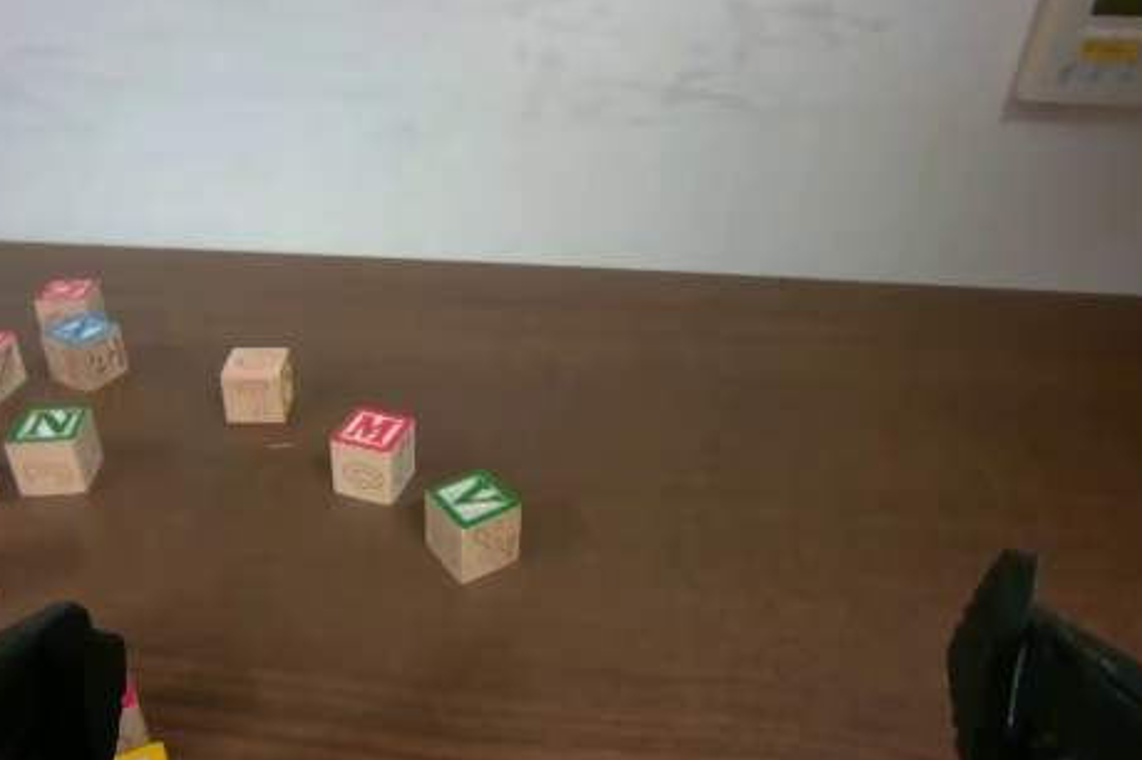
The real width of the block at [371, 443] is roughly 3.8 centimeters.
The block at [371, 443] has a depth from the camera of 37.1 centimeters.
